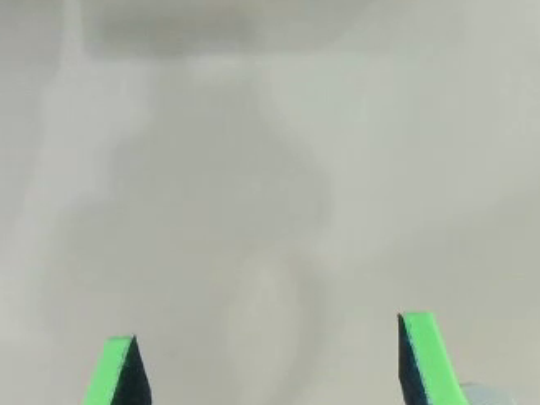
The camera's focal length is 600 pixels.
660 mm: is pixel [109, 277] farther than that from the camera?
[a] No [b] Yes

a

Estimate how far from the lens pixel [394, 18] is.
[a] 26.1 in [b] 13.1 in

b

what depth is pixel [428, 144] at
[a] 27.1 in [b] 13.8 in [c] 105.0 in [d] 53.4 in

b

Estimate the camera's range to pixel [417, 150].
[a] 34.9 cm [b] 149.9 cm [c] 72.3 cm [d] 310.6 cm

a

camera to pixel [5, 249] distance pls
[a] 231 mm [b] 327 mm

b

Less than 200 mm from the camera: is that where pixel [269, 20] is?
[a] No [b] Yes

a

